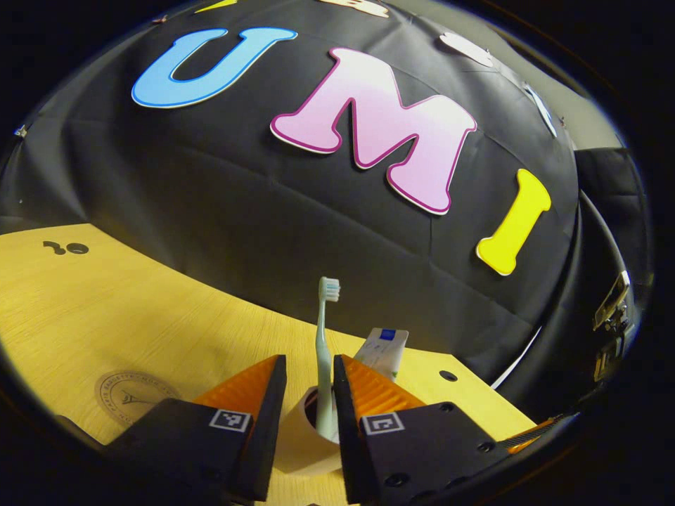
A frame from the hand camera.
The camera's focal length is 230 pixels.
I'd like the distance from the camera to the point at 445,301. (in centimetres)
46.6cm

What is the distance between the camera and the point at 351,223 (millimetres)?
381mm

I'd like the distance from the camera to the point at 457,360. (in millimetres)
544mm

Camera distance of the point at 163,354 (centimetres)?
17.7cm

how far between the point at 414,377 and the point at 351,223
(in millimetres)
358mm

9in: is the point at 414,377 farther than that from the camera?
Yep

